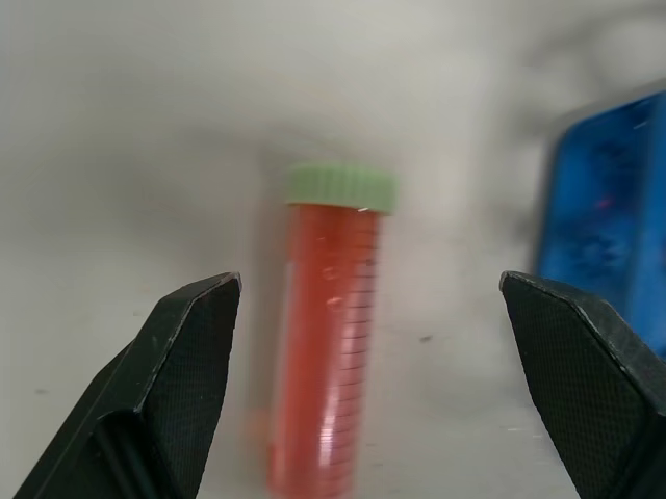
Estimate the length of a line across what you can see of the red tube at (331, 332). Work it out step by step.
Actual span: about 2.9 cm
Opposite edges: (282, 329), (368, 335)
Apparent span = sqrt((368 - 282)^2 + (335 - 329)^2) = 86 px
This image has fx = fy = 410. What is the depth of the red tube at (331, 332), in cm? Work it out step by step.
Depth = focal length * actual span / apparent span = 410 * 2.9 / 86 = 13.8 cm
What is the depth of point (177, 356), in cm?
6.6
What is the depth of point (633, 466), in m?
0.059
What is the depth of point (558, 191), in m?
0.156
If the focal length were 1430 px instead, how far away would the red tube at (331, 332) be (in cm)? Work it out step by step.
Depth = focal length * actual span / apparent span = 1430 * 2.9 / 86 = 48.2 cm
